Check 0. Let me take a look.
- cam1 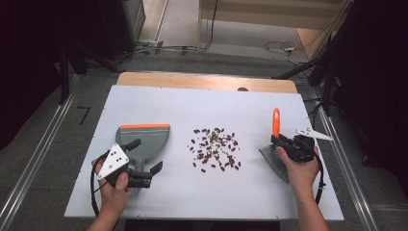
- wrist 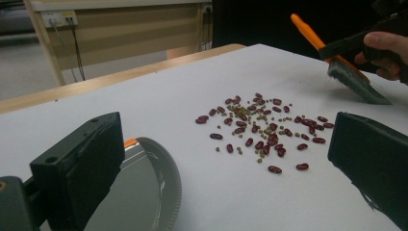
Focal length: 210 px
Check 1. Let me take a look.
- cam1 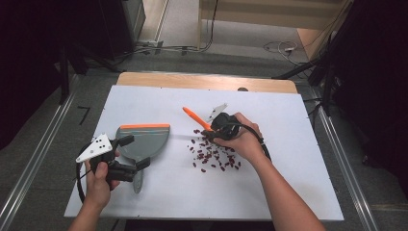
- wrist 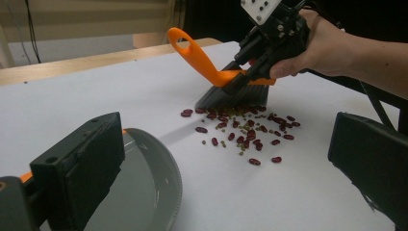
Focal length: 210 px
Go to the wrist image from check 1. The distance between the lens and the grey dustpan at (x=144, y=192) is 0.207 m.
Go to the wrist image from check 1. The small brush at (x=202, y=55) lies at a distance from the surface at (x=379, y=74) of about 0.254 m.
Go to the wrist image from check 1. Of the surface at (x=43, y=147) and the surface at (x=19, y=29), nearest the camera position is the surface at (x=43, y=147).
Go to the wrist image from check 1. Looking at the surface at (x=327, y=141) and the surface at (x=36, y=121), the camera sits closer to the surface at (x=36, y=121).
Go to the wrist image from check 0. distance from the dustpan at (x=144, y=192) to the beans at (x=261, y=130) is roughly 0.175 m
